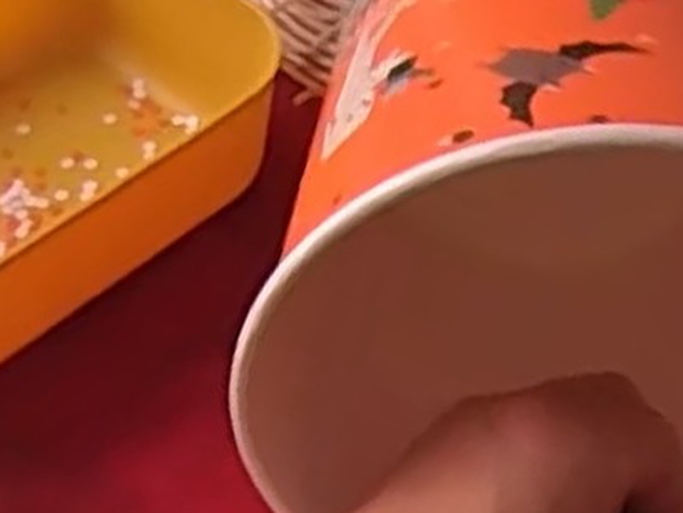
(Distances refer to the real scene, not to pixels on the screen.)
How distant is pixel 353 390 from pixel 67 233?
10.8 cm

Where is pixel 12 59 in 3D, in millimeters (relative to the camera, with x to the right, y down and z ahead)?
(-128, -77, 499)

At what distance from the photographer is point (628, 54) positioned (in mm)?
279

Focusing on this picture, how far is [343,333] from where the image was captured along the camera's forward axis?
0.314m

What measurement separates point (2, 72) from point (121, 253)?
0.127 meters

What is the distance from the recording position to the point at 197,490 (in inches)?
14.92

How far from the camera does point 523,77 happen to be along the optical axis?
274 mm

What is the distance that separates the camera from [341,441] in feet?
1.072

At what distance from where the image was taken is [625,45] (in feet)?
0.926

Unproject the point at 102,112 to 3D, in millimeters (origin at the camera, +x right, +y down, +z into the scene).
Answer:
(-89, -54, 483)

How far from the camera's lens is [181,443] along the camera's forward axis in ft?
1.271

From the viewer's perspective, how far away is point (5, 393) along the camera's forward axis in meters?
0.398

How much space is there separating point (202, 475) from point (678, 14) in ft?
0.610

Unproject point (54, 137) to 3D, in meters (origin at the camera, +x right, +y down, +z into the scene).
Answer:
(-0.106, -0.044, 0.474)

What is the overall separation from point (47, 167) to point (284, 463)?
18.5cm

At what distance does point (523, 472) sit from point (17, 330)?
17.6 centimetres

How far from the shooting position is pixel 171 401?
39.6cm

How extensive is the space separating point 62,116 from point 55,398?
0.422 ft
